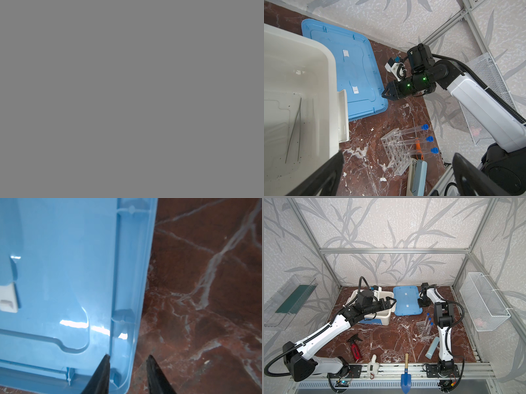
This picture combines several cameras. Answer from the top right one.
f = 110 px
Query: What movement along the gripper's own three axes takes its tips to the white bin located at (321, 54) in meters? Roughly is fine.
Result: 0.13 left, 0.06 up, 0.15 forward
